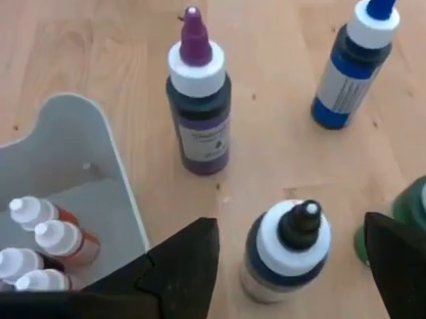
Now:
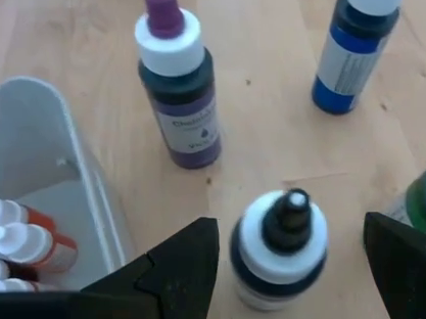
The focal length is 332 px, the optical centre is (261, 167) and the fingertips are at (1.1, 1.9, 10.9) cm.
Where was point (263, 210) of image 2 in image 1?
[281, 215]
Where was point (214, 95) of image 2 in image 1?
[229, 113]
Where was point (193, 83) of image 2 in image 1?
[213, 103]
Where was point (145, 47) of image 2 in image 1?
[176, 72]
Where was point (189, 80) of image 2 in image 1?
[210, 100]
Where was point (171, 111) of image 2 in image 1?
[191, 126]
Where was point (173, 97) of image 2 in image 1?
[194, 114]
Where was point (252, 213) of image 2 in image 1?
[272, 217]
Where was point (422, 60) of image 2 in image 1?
[410, 83]
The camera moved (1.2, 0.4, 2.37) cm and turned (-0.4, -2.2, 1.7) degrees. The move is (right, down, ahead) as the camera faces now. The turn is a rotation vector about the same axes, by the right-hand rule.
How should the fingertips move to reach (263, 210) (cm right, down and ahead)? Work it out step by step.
Match in image 1: (281, 215)
Lens distortion: small
With the camera's turn undone = (281, 215) rotated by (0.4, 2.2, -1.7) degrees = (295, 212)
Parallax in x = 295 - 263 = 32 px
Pixels from centre = 295 - 261 = 34 px
Depth = (focal length * move right - pixels from centre * move ahead) / parallax = (332 * 1.2 - 34 * 2.37) / 32 = (398.4 - 80.58) / 32 = 317.82 / 32 = 9.9 cm
Right of the camera = (x - centre x) * depth / focal length = (263 - 261) * 9.9 / 332 = 0.1 cm
Down from the camera = (y - centre y) * depth / focal length = (210 - 167) * 9.9 / 332 = 1.3 cm
Offset = (right, down, depth) - fingertips = (0.1, 1.3, 9.9) - (1.1, 1.9, 10.9) = (-1.0, -0.6, -1.0) cm
Between the fingers? yes
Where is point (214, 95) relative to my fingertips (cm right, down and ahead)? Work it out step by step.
Match in image 1: (229, 113)
Lens distortion: small
With the camera's turn undone = (229, 113) rotated by (0.4, 2.2, -1.7) degrees = (240, 112)
Parallax in x = 240 - 214 = 26 px
Pixels from centre = 240 - 261 = -21 px
Depth = (focal length * move right - pixels from centre * move ahead) / parallax = (332 * 1.2 - (-21) * 2.37) / 26 = (398.4 - (-49.77)) / 26 = 448.17 / 26 = 17.2 cm
Right of the camera = (x - centre x) * depth / focal length = (214 - 261) * 17.2 / 332 = -2.4 cm
Down from the camera = (y - centre y) * depth / focal length = (95 - 167) * 17.2 / 332 = -3.7 cm
Offset = (right, down, depth) - fingertips = (-2.4, -3.7, 17.2) - (1.1, 1.9, 10.9) = (-3.5, -5.6, 6.3) cm
Between the fingers? no
